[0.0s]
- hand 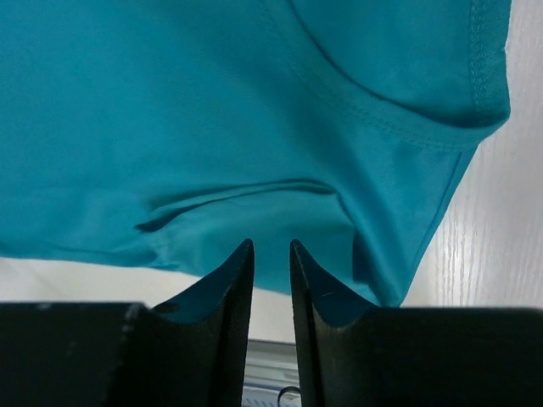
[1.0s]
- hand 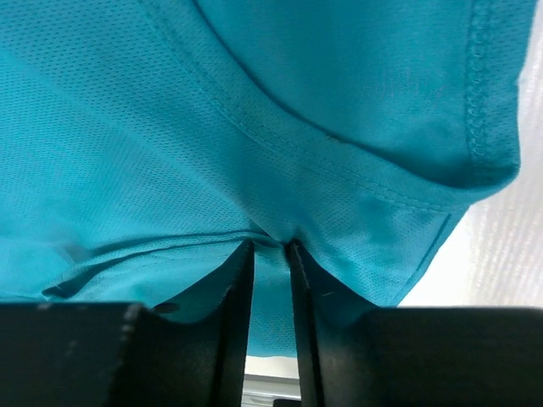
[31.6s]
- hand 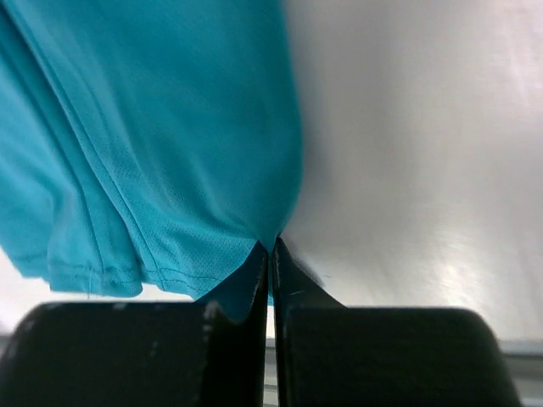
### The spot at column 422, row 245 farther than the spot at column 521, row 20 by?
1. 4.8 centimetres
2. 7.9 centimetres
1

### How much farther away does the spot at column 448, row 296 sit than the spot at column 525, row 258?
2.4 centimetres

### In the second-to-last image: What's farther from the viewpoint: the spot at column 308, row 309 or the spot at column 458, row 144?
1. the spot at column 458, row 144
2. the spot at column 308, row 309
1

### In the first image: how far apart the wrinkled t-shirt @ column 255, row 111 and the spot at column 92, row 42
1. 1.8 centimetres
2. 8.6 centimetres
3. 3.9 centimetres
2

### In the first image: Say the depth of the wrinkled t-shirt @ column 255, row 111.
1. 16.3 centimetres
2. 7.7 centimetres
1

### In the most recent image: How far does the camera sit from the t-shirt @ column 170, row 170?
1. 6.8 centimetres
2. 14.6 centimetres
2

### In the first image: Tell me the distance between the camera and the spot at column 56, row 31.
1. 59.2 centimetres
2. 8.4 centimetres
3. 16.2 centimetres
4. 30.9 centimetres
3

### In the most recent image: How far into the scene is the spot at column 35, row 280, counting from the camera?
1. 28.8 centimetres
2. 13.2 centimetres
1

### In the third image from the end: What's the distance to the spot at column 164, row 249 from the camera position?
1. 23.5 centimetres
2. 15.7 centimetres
1

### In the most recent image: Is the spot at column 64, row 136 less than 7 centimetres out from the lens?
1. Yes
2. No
2

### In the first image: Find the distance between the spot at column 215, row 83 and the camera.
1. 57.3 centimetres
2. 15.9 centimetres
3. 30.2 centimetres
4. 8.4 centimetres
2

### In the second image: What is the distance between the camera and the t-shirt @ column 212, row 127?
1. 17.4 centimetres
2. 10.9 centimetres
2

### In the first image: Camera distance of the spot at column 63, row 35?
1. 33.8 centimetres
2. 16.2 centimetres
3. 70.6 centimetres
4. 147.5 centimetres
2

